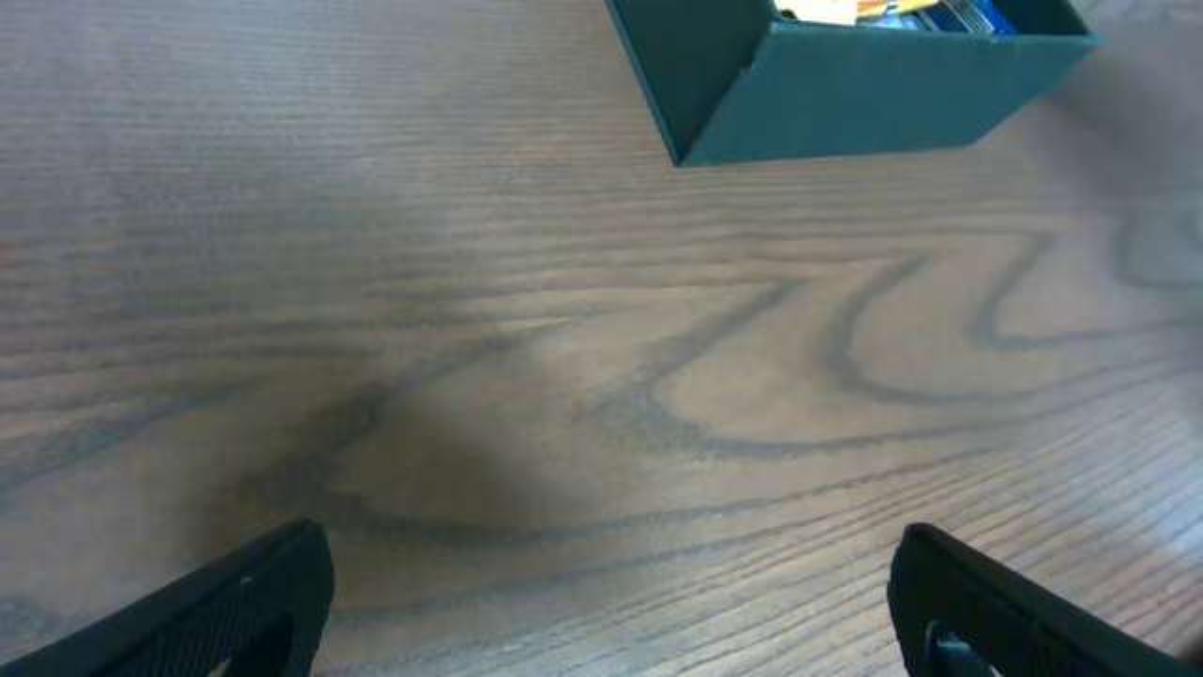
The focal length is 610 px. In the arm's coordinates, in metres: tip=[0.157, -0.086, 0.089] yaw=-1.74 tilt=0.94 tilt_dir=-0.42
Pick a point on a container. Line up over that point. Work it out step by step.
Container: pixel (848, 94)
Spot straight below the gripper: (492, 590)
Offset right in the image: about 0.130 m
Offset up in the image: about 0.200 m
Image right, in the arm's axes = (cos(yaw), sin(yaw)) = (cos(-1.74), sin(-1.74)) = (-0.168, -0.986)
Image up, in the arm's axes = (-sin(yaw), cos(yaw)) = (0.986, -0.168)
Move = offset right * image right + offset up * image up = 0.130 * (-0.168, -0.986) + 0.200 * (0.986, -0.168) = (0.175, -0.162) m
Goal = tip + move = (0.157, -0.086) + (0.175, -0.162) = (0.332, -0.248) m
Length of the move = sqrt(0.175^2 + (-0.162)^2) = 0.238 m
Lined up before the move (within 0.02 m)? 0.238 >= 0.02, so no
